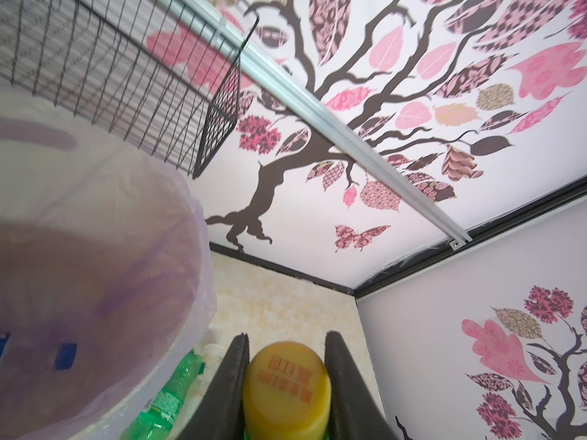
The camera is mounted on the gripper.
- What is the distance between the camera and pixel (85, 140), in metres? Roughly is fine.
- about 0.25 m
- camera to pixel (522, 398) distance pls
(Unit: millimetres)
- about 631 mm
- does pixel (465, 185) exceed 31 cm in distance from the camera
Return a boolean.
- true
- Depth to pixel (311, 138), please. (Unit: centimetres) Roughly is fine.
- about 48 cm
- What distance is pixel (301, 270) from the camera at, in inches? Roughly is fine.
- about 34 in
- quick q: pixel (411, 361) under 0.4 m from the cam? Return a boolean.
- false
